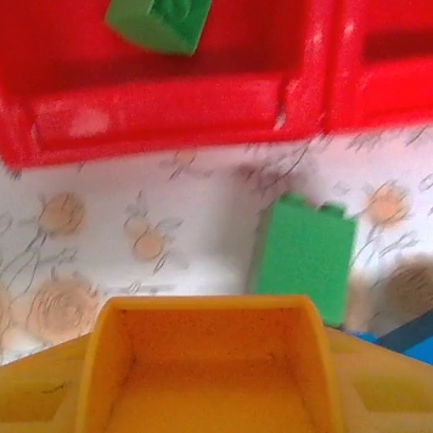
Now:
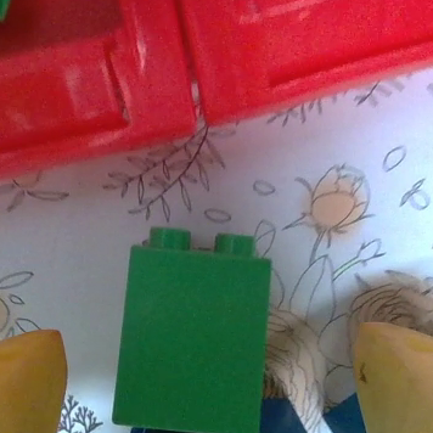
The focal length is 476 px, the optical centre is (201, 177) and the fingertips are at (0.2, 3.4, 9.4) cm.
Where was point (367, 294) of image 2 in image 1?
[403, 269]
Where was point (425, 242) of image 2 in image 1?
out of view
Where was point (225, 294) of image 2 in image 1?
[328, 238]
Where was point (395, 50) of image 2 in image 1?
out of view
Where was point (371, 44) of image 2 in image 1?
[429, 101]
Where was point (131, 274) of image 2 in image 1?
[270, 221]
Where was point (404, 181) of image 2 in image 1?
out of view
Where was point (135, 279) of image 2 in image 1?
[274, 220]
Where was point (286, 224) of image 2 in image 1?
[354, 214]
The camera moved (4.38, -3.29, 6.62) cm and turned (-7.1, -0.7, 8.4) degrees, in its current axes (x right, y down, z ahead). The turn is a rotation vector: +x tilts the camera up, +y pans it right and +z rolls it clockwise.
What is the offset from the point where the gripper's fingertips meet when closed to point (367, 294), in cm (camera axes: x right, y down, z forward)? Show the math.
Match in image 1: (403, 269)
Lens distortion: small
Corrected for the turn = (403, 269) rotated by (7.1, 0.7, -8.4) degrees = (414, 179)
Shift in y = 179 − 294 = -115 px
Pixels from centre = 179 − 177 = 2 px
Depth = (focal length × move down − pixels from centre × move ahead) ÷ shift = (476 × (-3.29) − 2 × 6.62) ÷ (-115) = (-1566.04 − 13.24) ÷ (-115) = -1579.28 ÷ (-115) = 13.7 cm
Right of the camera = (x − centre x) × depth ÷ focal length = (367 − 201) × 13.7 ÷ 476 = 4.8 cm
Down from the camera = (y − centre y) × depth ÷ focal length = (294 − 177) × 13.7 ÷ 476 = 3.4 cm
Offset = (right, down, depth) − fingertips = (4.8, 3.4, 13.7) − (0.2, 3.4, 9.4) = (4.6, 0.0, 4.3) cm
Between the fingers? no
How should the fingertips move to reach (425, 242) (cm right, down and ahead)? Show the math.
Match in image 1: out of view, so can't triangulate
Depth by eye ≈ 13.6 cm
Right of the camera = (x − centre x) × depth ÷ focal length = (425 − 201) × 13.6 ÷ 476 = 6.4 cm
Down from the camera = (y − centre y) × depth ÷ focal length = (242 − 177) × 13.6 ÷ 476 = 1.9 cm
Offset = (right, down, depth) − fingertips = (6.4, 1.9, 13.6) − (0.2, 3.4, 9.4) = (6.2, -1.5, 4.2) cm
Between the fingers? no
